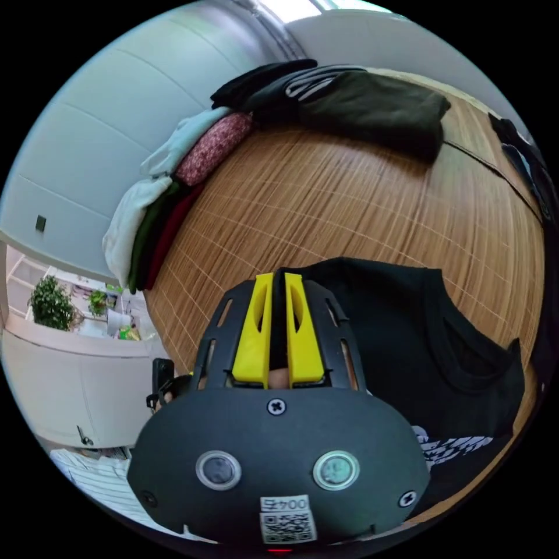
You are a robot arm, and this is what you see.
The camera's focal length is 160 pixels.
The estimated distance from the surface at (427, 266) to the surface at (241, 246) is 28.4 centimetres.
The estimated distance from the surface at (286, 163) to the surface at (240, 149) is 24.9 centimetres.
The estimated distance from the surface at (418, 226) to the surface at (143, 247) is 60.3 centimetres.
Of the surface at (427, 266) and the surface at (209, 264), the one nearer the lens is the surface at (427, 266).
